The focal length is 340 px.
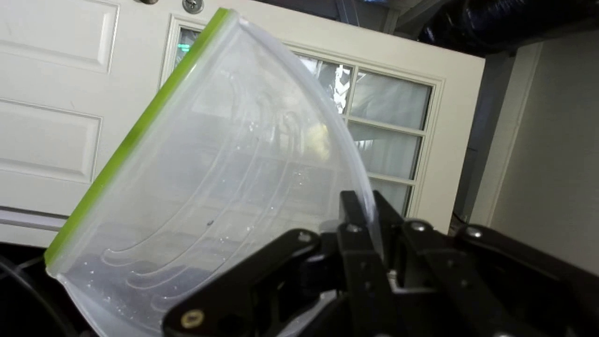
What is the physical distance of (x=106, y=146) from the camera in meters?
1.127

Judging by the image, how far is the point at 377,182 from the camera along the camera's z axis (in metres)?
1.323

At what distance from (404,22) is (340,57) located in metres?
1.677

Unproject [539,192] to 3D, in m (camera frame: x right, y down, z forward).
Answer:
(1.034, 0.095, 1.497)

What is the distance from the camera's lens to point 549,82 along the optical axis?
5.140 ft

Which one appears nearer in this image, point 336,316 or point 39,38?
point 336,316

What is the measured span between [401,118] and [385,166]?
18.7 cm

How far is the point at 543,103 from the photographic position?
157.3 centimetres

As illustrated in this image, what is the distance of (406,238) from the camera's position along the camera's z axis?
4.74 inches

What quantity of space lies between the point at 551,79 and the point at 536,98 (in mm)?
101

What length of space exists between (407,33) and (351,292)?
115.89 inches

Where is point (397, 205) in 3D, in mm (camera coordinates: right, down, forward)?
(372, 137, 1347)

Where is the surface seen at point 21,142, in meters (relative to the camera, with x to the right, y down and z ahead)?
(-0.899, -0.092, 1.100)

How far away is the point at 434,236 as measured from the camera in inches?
4.86

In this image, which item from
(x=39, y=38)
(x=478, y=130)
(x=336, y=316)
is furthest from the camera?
(x=478, y=130)

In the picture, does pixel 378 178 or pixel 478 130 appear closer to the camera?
pixel 378 178

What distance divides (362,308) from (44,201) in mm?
1374

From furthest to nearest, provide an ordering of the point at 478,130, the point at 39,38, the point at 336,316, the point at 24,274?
1. the point at 478,130
2. the point at 24,274
3. the point at 39,38
4. the point at 336,316

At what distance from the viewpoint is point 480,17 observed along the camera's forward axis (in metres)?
1.572

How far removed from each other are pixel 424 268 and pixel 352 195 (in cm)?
6.5

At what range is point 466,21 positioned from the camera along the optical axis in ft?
5.449

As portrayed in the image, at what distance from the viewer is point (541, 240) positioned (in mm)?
1440

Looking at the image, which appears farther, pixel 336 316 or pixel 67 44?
pixel 67 44
